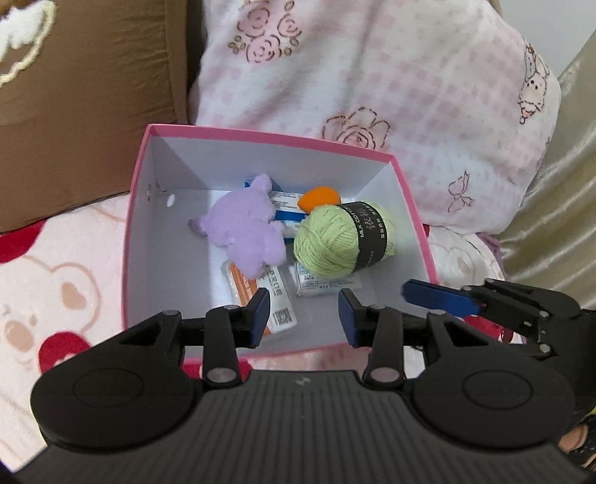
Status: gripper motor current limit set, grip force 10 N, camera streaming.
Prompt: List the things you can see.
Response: A box, a purple plush toy, green yarn, an orange object, small packets, a brown cushion, a patterned pillow, a blanket and a black gripper.

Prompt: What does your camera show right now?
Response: I see an open white box with pink edges holding a purple plush toy, a ball of green yarn and a few small packets, with my gripper in front of it.

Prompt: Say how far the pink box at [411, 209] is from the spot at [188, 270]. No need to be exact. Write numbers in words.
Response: Two hundred fifty-three millimetres.

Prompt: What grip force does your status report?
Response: 10 N

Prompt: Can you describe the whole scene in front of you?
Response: An open box with a white inside and pink rim sits on a pale blanket with a bear design, and it holds a purple plush toy, light green yarn, an orange object and some small packets. Behind it are a brown cushion and a white and pink patterned pillow. My black gripper reaches in from the bottom of the view, and a blue-tipped black device is on the right.

